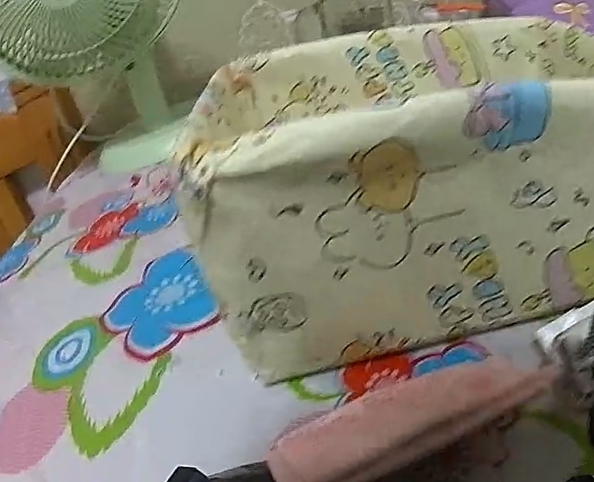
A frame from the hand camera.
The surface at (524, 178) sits 0.144 m from the camera.
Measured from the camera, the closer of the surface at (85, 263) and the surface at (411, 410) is the surface at (411, 410).
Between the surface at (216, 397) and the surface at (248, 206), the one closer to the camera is the surface at (248, 206).
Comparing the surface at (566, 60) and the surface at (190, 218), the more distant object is the surface at (566, 60).
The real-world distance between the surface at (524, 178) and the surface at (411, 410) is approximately 0.081 m.
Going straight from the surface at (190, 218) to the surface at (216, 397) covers 0.085 m.
